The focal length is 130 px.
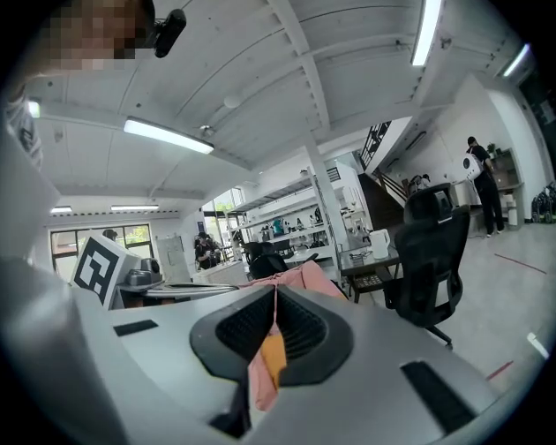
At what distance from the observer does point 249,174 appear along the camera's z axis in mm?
3220

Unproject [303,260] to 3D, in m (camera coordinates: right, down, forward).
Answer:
(0.424, 0.635, 2.191)

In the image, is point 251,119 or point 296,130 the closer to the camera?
point 251,119

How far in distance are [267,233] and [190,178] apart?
7.851 feet

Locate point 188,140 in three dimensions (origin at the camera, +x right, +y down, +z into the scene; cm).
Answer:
(-114.2, -103.4, 134.7)

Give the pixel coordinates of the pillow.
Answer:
(271, 354)

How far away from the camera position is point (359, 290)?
3.843ft

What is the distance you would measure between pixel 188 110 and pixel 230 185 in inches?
90.86

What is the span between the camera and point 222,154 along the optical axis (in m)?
2.35

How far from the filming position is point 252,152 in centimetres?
269.3

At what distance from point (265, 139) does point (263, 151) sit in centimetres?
39.9

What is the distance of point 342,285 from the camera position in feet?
6.20

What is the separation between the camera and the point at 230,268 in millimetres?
2479

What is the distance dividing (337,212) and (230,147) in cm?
236.7

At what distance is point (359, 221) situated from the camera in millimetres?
4433

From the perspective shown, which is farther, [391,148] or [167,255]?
[167,255]

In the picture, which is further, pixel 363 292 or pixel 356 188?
pixel 356 188

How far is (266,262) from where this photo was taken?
141.6cm
